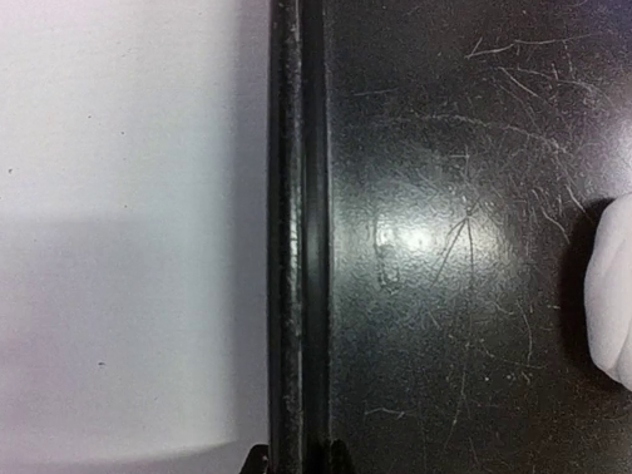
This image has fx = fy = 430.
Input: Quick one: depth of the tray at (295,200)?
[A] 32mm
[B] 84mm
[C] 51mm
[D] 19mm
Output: [B]
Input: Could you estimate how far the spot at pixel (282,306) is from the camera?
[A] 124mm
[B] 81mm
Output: [B]
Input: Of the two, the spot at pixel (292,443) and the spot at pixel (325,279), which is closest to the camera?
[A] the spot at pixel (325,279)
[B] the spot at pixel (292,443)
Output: [B]
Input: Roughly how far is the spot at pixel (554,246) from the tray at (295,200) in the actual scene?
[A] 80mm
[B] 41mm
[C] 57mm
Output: [A]
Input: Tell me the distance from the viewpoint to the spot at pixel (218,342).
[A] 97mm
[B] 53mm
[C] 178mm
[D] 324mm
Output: [A]
